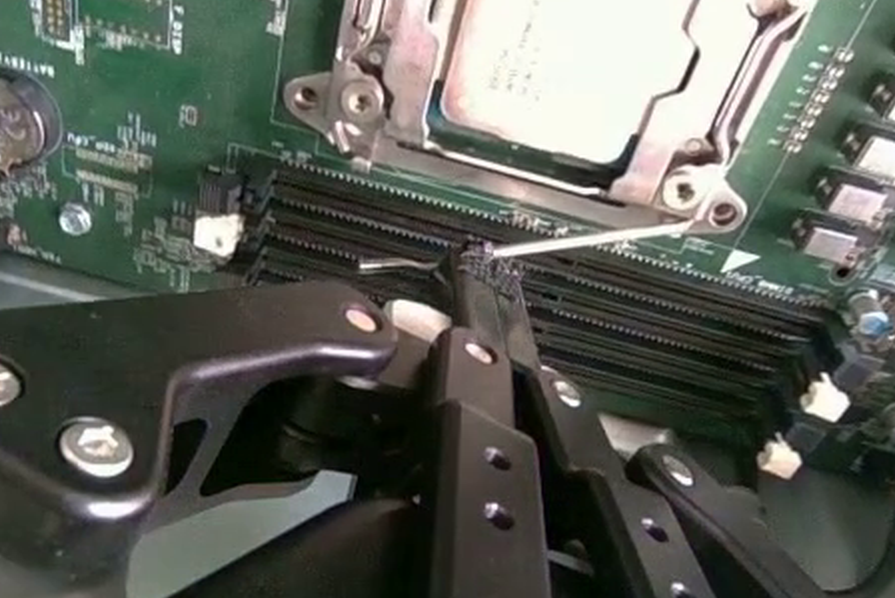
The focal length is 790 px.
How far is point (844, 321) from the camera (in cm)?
18.2
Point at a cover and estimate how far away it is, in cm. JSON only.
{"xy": [734, 61], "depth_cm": 14.7}
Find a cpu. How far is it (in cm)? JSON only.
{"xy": [574, 21], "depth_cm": 14.5}
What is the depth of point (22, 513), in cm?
6.7
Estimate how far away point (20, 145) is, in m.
0.18
